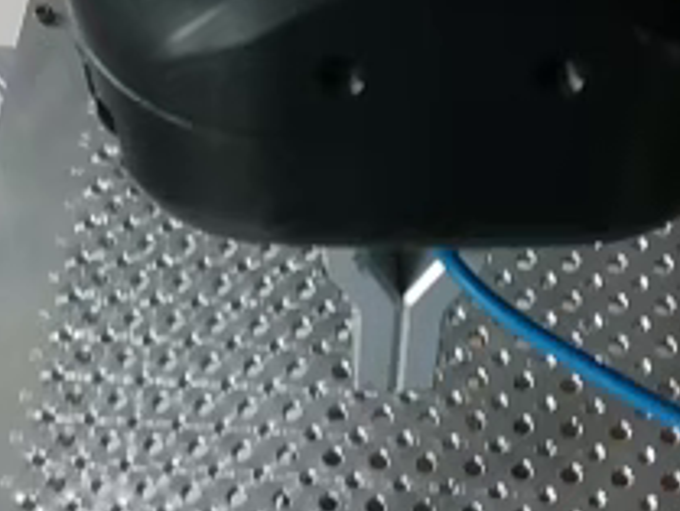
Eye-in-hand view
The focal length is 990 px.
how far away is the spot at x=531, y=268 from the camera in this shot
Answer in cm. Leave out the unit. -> 45.4
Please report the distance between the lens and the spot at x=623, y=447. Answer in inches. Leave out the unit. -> 16.3
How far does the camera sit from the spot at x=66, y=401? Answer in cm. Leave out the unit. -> 44.4
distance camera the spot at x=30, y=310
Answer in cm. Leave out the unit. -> 46.6
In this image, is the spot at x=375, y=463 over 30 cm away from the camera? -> Yes.
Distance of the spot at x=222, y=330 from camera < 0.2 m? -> No.
